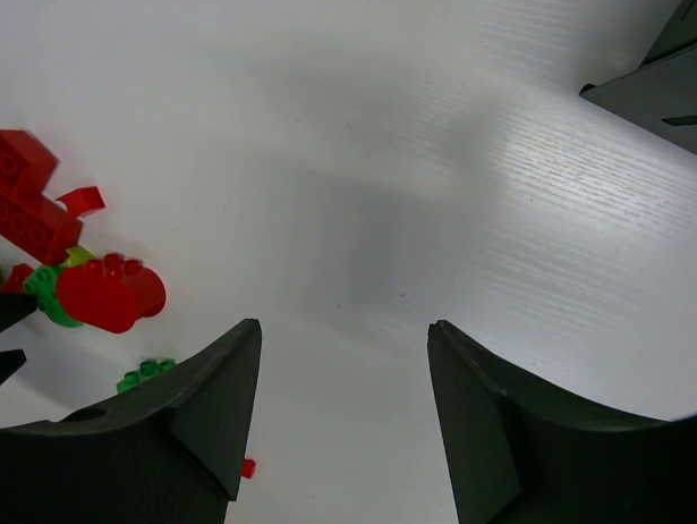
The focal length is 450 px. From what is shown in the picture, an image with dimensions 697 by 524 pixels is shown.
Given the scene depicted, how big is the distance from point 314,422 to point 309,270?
110 mm

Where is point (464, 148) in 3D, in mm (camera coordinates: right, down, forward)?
(62, -61, 239)

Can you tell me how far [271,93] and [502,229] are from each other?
0.152m

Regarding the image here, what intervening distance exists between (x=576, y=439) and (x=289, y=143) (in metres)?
0.236

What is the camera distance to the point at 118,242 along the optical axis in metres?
0.311

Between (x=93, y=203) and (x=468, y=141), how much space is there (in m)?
0.244

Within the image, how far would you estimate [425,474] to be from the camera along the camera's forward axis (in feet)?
0.974

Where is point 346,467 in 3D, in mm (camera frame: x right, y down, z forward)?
(-2, 145, 312)

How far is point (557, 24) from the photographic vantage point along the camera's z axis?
0.214 meters

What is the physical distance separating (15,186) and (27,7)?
11.4cm

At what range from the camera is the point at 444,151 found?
0.793ft

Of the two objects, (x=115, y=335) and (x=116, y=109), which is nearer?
(x=116, y=109)

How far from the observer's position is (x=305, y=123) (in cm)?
25.7

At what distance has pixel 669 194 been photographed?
0.220 metres

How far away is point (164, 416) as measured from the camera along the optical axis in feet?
0.240

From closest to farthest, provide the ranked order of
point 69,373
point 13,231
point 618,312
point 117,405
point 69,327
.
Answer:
point 117,405, point 618,312, point 13,231, point 69,327, point 69,373

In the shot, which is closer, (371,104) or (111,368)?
(371,104)

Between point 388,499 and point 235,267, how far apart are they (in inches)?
7.60

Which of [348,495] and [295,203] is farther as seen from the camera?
[348,495]

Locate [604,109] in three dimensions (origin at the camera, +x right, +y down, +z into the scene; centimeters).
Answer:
(12.6, -7.5, 21.7)

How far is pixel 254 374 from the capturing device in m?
0.139

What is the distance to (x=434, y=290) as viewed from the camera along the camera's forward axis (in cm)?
26.3

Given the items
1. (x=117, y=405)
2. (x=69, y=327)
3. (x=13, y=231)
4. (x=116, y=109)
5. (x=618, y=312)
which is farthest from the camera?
(x=69, y=327)
